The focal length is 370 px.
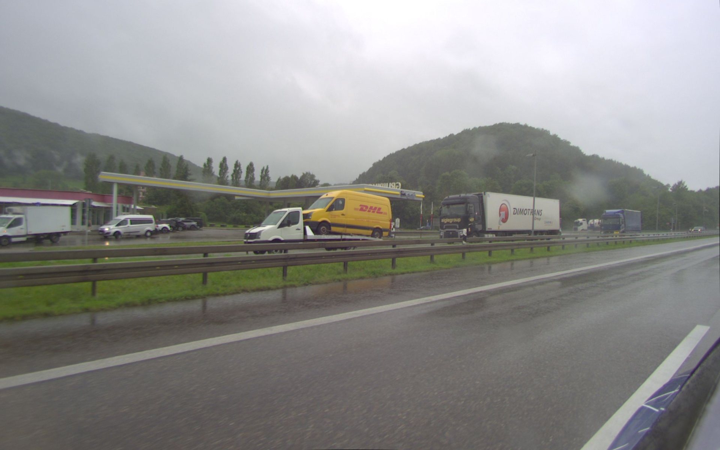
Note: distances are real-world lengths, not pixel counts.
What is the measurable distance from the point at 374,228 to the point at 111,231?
2957cm

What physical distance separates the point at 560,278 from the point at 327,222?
11.6 metres

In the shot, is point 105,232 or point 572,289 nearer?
point 572,289

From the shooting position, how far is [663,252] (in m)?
20.6

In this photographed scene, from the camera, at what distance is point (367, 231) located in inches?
815

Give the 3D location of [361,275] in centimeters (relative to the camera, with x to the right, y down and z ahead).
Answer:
(18, 144, 1016)

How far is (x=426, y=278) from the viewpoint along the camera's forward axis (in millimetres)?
9957

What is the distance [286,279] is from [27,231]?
31.8 metres

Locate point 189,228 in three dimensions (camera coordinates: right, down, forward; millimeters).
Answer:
(-26734, 1132, 60031)

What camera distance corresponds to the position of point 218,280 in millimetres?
9868

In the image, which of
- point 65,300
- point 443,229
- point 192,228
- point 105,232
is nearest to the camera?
point 65,300

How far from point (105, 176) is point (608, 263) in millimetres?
51870

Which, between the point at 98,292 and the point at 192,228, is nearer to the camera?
the point at 98,292

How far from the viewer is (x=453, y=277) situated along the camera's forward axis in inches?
404

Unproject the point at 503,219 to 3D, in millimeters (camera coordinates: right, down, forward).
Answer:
(11956, -128, 30037)

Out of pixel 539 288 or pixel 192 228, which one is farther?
pixel 192 228

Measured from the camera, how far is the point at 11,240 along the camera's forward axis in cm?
2867

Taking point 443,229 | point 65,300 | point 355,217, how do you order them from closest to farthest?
point 65,300 → point 355,217 → point 443,229

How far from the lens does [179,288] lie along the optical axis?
774 cm

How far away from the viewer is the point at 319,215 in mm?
18759

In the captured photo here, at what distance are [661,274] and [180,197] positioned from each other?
73.4m

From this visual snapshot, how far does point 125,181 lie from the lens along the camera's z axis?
155 ft

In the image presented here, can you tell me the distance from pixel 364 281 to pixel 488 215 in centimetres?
2165
